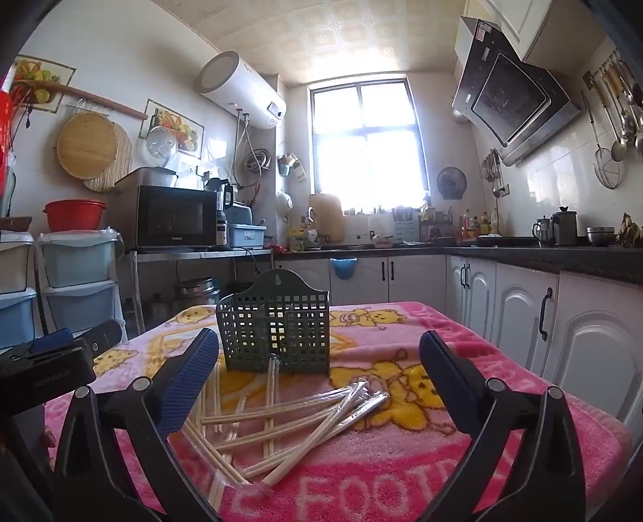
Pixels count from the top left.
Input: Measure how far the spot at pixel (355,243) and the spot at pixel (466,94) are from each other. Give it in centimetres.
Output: 159.8 centimetres
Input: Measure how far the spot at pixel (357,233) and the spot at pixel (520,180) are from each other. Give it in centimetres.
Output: 150.2 centimetres
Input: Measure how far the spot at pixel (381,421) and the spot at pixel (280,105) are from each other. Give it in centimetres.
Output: 238.2 centimetres
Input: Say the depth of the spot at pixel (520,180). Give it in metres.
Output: 1.171 metres
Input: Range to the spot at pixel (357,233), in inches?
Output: 89.2 inches
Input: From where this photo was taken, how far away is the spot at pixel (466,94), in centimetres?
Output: 107.2 centimetres
